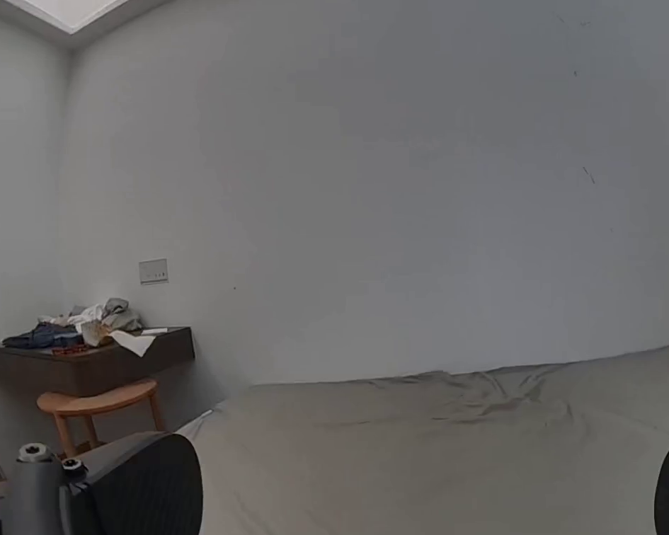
the surface at (340, 89) ↔ the surface at (280, 34) distance - 0.41 m
the surface at (329, 401) observed depth - 1.28 m
nearer the camera, the surface at (340, 89) or the surface at (498, 393) - the surface at (498, 393)
distance camera to the surface at (280, 34) - 1.52 m
the surface at (248, 59) distance to camera - 1.57 m
lens-to-surface at (224, 485) distance - 0.79 m
